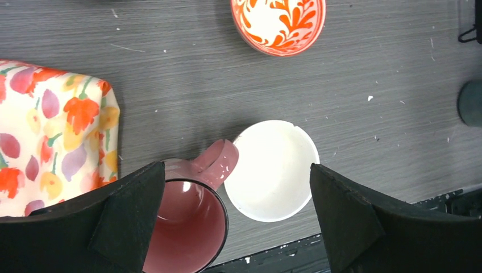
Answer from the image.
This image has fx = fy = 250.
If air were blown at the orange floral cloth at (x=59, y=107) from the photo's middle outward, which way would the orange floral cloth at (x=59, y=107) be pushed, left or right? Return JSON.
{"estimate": "left"}

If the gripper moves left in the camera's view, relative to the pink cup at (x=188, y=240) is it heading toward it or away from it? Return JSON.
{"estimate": "toward it"}

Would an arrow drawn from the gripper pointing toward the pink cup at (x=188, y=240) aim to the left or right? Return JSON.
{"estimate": "left"}

